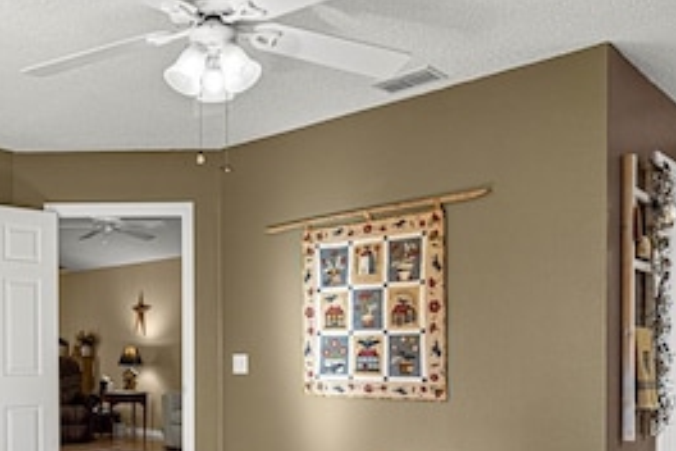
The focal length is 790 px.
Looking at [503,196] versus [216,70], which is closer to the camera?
[216,70]

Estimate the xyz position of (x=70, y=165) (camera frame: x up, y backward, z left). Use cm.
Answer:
(38, -478, 166)

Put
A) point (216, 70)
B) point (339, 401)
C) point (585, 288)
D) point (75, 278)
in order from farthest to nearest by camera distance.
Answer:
point (75, 278) > point (339, 401) > point (585, 288) > point (216, 70)

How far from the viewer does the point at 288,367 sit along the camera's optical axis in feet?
14.9

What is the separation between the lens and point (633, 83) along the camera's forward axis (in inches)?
156

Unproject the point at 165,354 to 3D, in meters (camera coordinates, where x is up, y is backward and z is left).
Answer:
(-1.61, -9.57, 2.16)

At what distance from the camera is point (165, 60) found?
3.45m

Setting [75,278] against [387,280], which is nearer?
[387,280]

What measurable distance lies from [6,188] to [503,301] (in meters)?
2.94

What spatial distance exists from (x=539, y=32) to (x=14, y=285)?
2.98m

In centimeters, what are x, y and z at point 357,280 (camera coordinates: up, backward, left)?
(-30, -429, -8)

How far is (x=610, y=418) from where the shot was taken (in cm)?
350

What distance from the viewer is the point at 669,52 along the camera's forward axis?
3.84 m

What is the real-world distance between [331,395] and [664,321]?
1.65 m

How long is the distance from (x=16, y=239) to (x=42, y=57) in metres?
1.49

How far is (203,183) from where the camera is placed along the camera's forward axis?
16.3 ft

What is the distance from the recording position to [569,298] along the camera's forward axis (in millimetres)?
3637

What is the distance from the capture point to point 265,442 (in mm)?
4607

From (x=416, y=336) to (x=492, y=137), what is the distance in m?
1.01

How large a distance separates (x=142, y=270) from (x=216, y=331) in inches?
214

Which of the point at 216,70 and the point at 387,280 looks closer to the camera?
the point at 216,70

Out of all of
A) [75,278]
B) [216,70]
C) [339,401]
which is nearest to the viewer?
[216,70]

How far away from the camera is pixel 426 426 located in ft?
13.1
